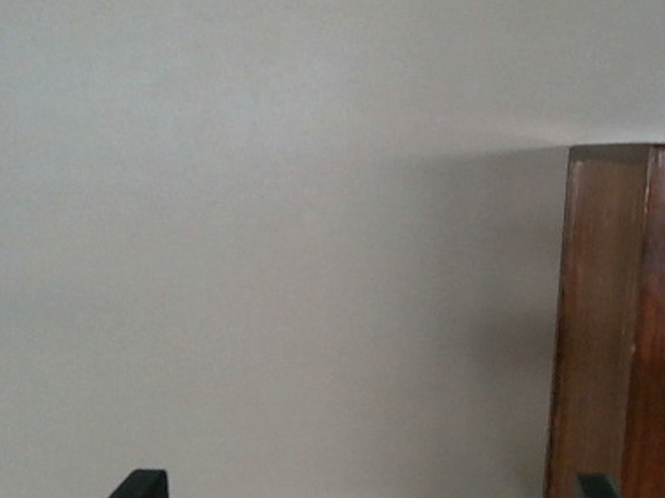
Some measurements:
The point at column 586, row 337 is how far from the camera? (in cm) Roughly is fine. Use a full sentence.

Looking through the camera, the point at column 586, row 337 is about 48 centimetres away.

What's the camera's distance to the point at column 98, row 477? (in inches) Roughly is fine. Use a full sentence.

The range from the camera to the point at column 98, row 477 is 26 inches.

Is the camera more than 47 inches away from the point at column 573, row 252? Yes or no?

No

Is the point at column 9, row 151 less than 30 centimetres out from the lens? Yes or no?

No

